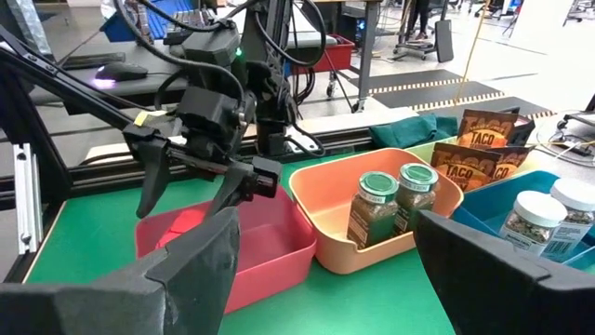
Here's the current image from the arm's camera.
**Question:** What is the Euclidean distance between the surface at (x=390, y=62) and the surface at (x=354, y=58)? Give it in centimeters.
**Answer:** I get 155.9cm.

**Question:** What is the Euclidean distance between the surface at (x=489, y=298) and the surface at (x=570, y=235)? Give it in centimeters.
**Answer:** I get 39.2cm.

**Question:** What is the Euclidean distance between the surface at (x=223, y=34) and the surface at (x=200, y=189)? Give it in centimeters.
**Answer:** I get 27.9cm.

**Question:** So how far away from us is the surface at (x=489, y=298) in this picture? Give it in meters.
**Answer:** Somewhere near 0.070m.

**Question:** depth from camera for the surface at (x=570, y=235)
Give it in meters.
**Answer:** 0.349m from the camera.

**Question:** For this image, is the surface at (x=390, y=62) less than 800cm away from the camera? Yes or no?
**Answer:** Yes.

